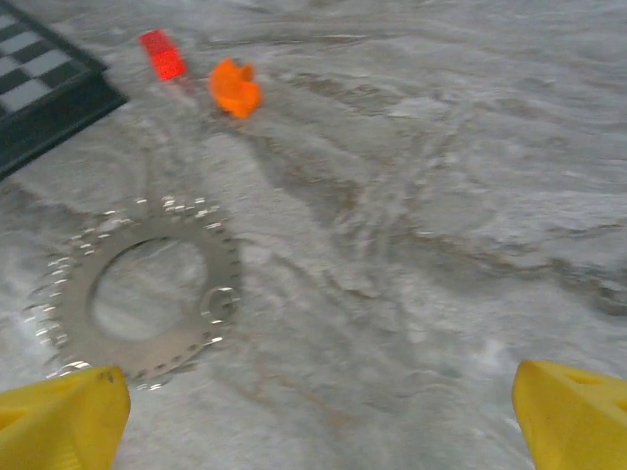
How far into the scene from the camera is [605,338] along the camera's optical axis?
22.4 centimetres

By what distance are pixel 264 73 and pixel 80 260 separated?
265 millimetres

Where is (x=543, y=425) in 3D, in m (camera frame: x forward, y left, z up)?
(0.083, -0.049, -0.041)

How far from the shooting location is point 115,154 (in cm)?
38.0

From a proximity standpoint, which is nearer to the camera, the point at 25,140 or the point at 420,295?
the point at 420,295

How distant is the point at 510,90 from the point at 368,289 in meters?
0.246

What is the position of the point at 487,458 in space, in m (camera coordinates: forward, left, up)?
(0.198, -0.090, -0.115)

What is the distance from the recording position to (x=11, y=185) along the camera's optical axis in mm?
373

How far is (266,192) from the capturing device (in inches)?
12.80

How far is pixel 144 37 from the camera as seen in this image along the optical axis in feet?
1.476

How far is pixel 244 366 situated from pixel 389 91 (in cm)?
28.7

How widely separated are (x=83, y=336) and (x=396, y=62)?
0.379 metres

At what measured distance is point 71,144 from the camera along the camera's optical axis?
1.307 ft

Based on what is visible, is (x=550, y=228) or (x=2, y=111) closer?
(x=550, y=228)

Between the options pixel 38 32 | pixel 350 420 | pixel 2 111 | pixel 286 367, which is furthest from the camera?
pixel 38 32

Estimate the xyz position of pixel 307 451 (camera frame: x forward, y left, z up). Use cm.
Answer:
(21.1, 0.3, -11.8)

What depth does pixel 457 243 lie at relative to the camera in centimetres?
27.4

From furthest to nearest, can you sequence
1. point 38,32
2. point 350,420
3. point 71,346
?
point 38,32 → point 71,346 → point 350,420

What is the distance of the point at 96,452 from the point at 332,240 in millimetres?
218

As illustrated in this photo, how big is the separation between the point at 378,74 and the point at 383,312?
0.262 m

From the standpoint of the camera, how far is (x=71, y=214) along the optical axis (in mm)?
340

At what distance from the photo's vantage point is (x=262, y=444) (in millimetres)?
216

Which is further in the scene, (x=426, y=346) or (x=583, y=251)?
(x=583, y=251)
